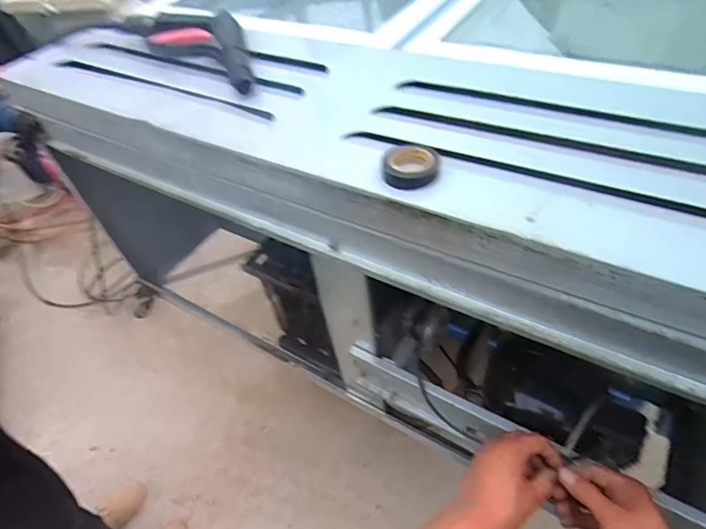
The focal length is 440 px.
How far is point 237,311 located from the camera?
168.5 centimetres

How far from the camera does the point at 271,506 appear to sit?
4.397 ft

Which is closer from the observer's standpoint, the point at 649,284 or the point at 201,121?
the point at 649,284

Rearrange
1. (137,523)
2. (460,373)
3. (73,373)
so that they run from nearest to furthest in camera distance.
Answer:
(460,373) < (137,523) < (73,373)

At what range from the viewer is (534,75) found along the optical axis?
0.546 meters

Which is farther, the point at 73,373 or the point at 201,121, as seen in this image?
the point at 73,373

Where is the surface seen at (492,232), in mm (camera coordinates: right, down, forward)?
(123, -28, 387)

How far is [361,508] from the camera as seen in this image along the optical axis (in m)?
1.319

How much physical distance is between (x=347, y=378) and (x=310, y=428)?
0.880m

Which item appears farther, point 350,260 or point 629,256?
point 350,260

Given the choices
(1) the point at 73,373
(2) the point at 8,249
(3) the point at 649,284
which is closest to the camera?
(3) the point at 649,284

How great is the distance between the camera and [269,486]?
137.0 centimetres

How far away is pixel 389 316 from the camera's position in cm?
72.6

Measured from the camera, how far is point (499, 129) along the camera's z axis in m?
0.510

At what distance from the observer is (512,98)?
0.534 m

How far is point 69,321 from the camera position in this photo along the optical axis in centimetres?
189.6

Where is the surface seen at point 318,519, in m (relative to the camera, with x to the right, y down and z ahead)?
(-0.103, 0.757, 1.303)

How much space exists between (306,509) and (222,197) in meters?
1.105

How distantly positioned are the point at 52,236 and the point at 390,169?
2.244 m

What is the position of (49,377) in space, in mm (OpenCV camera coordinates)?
(-1167, 433, 1690)

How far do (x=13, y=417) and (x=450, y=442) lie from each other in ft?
5.203

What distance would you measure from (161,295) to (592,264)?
3.200 feet

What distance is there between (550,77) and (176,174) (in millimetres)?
504
